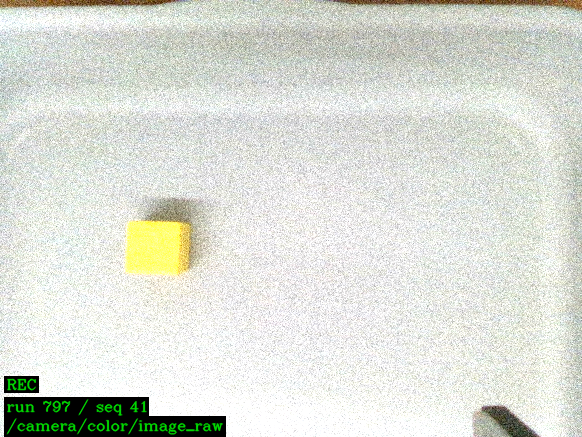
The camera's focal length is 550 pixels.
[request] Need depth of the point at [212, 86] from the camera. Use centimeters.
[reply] 49.6
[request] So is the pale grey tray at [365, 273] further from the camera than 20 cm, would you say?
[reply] Yes.
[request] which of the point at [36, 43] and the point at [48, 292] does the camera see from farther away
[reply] point at [48, 292]
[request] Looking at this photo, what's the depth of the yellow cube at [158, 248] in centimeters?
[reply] 45.6
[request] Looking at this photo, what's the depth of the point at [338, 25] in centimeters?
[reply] 39.4
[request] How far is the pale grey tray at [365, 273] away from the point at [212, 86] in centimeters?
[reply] 21.5
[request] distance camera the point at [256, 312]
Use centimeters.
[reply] 49.9
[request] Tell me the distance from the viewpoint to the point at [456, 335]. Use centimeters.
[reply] 49.7
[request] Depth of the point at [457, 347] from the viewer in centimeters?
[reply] 49.7
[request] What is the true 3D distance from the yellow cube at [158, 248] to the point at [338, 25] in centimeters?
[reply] 22.4
